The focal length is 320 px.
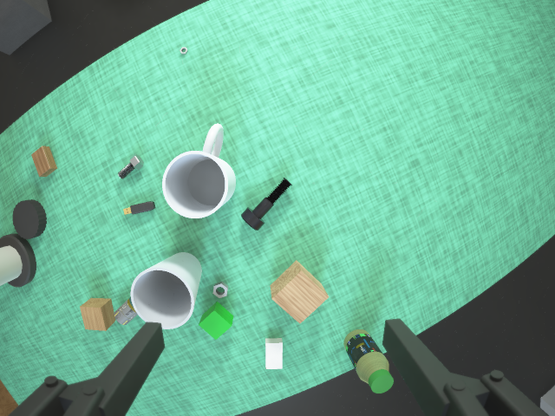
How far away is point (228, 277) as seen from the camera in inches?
16.97

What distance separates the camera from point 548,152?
44.7cm

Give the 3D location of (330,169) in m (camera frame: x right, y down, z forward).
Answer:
(0.072, -0.052, 0.425)

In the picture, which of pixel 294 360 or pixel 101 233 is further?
pixel 294 360

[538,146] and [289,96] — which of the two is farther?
[538,146]

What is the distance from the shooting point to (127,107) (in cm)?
39.8

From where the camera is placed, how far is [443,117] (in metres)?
0.43

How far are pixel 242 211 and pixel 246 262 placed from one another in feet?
0.23

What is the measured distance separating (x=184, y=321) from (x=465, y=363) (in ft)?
6.08

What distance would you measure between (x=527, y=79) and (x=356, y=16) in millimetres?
352

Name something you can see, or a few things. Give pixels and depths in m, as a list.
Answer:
- block [297, 292]: 0.386 m
- plug [140, 208]: 0.403 m
- cube [216, 321]: 0.403 m
- nut [223, 286]: 0.421 m
- cup [167, 290]: 0.392 m
- mug [199, 178]: 0.411 m

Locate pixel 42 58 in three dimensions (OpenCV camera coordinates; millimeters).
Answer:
(-1190, -764, 1178)

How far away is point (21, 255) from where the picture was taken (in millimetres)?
388

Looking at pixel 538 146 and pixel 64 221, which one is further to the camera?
pixel 538 146

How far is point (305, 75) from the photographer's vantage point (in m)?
0.41

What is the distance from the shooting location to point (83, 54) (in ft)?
3.93

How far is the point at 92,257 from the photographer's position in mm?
416

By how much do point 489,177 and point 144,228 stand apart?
54.1cm
